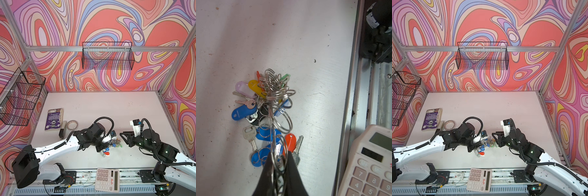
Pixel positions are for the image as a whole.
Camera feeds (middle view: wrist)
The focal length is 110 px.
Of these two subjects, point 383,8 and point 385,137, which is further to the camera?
point 383,8

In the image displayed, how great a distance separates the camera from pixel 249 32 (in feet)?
0.757

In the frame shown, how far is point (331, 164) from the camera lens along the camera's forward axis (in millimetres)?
211

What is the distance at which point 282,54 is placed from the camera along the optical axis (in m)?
0.234

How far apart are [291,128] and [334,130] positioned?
0.084 meters

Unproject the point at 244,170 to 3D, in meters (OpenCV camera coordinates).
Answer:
(-0.087, 0.118, 0.182)

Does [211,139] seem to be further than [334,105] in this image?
No

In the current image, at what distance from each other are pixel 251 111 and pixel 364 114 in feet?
0.724

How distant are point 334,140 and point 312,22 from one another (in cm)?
24.6

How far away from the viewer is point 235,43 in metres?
0.221

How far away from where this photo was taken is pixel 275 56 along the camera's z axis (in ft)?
0.757

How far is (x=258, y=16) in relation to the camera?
0.242m

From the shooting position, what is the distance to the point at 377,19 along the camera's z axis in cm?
25.3

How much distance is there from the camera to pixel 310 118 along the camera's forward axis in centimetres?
22.0

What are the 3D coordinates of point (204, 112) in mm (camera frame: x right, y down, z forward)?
(-168, 26, 185)

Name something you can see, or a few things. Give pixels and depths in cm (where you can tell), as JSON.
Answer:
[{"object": "keyring", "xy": [270, 118]}, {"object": "crowding split rings", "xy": [275, 85]}, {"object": "keys", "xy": [250, 103], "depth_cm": 20.0}]

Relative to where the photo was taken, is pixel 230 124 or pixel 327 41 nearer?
pixel 230 124

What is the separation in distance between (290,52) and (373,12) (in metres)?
0.190
